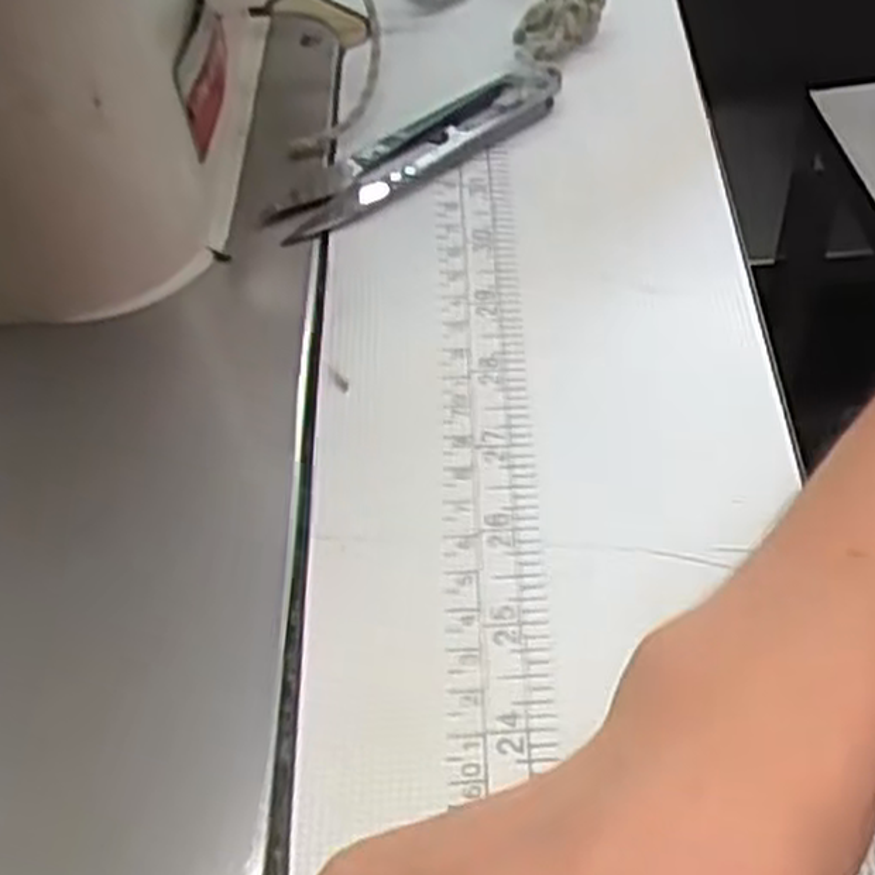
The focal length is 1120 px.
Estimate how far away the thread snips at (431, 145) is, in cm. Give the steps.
Opposite edges: (278, 223), (558, 68)
True size ≈ 9.8 cm
Size in pixels = √((558 − 278)² + (223 − 68)²) = 320 px
Distance from the camera = focal length × true size / size in pixels = 1120 × 9.8 / 320 = 34.3 cm
